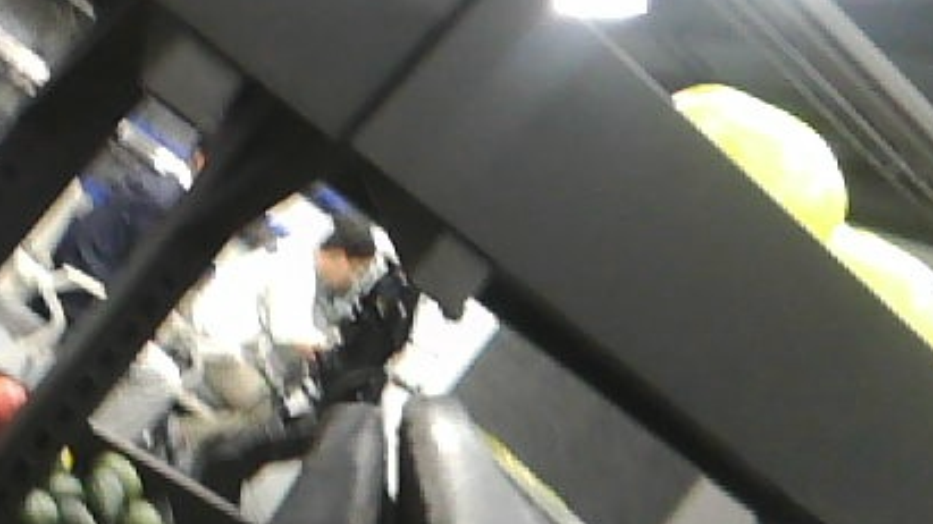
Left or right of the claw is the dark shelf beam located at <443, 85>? right
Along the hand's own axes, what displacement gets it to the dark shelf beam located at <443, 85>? right 26 mm, down 49 mm and forward 323 mm
